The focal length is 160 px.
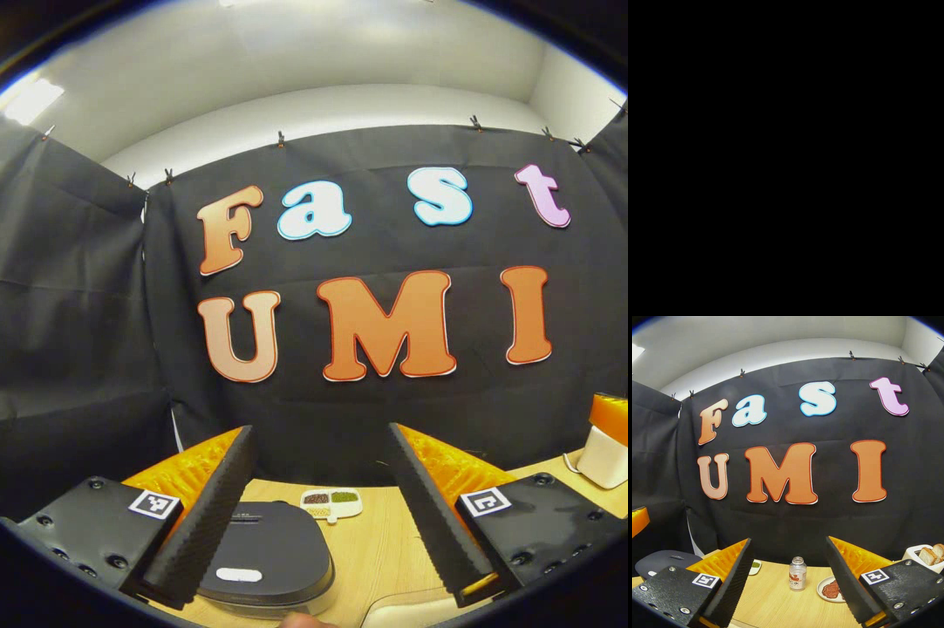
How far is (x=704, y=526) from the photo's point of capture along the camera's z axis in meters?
1.055

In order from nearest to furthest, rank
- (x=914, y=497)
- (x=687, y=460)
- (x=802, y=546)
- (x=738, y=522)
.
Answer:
(x=914, y=497), (x=802, y=546), (x=738, y=522), (x=687, y=460)

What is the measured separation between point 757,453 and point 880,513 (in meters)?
0.697

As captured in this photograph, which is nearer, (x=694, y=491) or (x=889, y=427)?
(x=889, y=427)

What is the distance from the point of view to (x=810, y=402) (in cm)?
72.2

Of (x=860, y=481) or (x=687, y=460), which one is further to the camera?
(x=687, y=460)

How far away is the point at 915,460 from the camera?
0.554 meters

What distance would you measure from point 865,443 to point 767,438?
1.596 feet

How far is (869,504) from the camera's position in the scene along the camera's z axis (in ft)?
2.034

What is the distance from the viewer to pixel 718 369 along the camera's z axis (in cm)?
105.3

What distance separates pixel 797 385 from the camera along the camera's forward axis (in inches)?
29.45

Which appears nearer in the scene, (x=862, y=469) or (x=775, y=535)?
(x=862, y=469)

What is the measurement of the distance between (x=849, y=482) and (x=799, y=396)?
557 mm

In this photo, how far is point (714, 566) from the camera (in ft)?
0.286

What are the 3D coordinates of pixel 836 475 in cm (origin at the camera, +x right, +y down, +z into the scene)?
(22.0, 2.0, 67.2)

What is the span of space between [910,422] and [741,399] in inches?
39.63

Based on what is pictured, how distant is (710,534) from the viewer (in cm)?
105.8

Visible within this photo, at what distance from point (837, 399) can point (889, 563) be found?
2.632 ft

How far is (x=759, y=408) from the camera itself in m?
0.808

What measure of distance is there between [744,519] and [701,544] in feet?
2.208

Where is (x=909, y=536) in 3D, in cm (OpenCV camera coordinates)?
(61.4, 36.6, 53.3)

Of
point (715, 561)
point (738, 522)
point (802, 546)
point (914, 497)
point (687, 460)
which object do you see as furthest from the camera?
point (687, 460)

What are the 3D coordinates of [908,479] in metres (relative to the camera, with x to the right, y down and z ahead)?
(0.563, 0.041, 0.565)
